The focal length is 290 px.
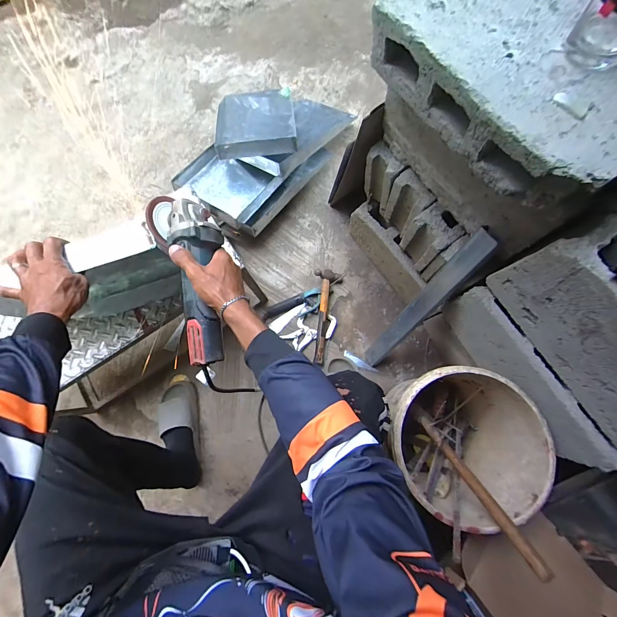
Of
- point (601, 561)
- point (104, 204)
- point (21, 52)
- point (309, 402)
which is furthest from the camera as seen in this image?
point (21, 52)

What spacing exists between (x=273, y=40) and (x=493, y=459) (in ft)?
5.961

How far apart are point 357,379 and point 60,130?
5.541ft

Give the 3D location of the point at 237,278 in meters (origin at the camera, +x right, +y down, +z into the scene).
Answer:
(-0.108, -0.045, 0.444)

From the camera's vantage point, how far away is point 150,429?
96.5 cm

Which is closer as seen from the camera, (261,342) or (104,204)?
(261,342)

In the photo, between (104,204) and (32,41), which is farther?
(32,41)

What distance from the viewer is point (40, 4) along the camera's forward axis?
4.777ft

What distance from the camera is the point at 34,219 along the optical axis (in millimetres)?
1189

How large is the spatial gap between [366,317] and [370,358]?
0.471ft

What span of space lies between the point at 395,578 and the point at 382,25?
2.109 ft

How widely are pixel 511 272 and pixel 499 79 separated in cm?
28.5

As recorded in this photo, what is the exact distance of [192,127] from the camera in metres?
1.236

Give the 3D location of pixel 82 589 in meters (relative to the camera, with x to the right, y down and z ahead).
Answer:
(-0.309, 0.384, 0.400)

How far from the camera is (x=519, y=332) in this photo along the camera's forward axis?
567 millimetres

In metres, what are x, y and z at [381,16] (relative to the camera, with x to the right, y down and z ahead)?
(0.104, -0.415, 0.417)

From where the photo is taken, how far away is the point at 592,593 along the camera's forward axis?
671 mm

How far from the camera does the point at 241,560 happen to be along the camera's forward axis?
14.46 inches

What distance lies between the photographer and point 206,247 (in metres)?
0.457

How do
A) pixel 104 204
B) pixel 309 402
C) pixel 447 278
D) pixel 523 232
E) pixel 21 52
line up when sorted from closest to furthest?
pixel 309 402 < pixel 523 232 < pixel 447 278 < pixel 104 204 < pixel 21 52

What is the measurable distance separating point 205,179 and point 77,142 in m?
0.736

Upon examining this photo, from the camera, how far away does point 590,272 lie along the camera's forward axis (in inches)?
15.04

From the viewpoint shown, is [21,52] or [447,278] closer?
[447,278]
